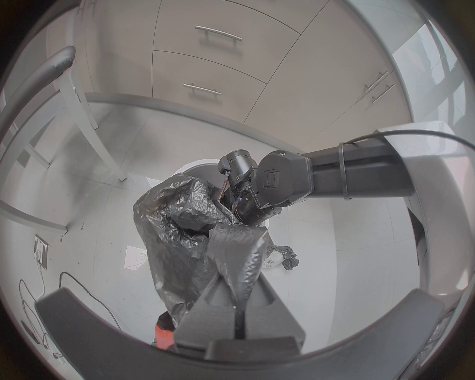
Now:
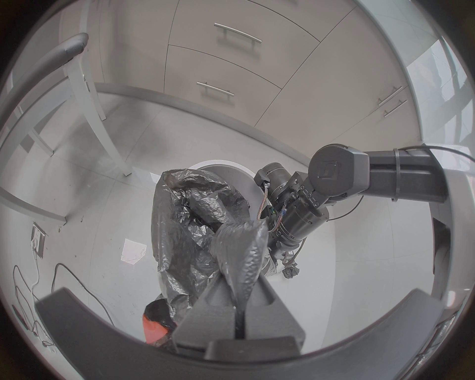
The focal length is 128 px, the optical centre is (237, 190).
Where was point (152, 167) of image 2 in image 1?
[146, 171]
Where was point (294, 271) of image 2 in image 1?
[293, 262]
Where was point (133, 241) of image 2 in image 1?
[133, 247]
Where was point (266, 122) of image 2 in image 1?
[254, 117]
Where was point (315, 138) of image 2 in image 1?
[304, 130]
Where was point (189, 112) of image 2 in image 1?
[179, 114]
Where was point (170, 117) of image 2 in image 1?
[161, 120]
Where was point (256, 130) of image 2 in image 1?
[246, 126]
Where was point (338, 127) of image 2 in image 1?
[327, 116]
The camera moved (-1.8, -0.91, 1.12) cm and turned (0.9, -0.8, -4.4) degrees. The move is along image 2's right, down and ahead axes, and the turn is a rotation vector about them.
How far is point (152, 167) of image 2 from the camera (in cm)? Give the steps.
Match in image 1: (146, 171)
Lens distortion: too large to triangulate
Depth ≈ 43.1 cm
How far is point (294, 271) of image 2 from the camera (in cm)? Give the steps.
Match in image 1: (293, 262)
Lens distortion: too large to triangulate
Depth ≈ 48.8 cm
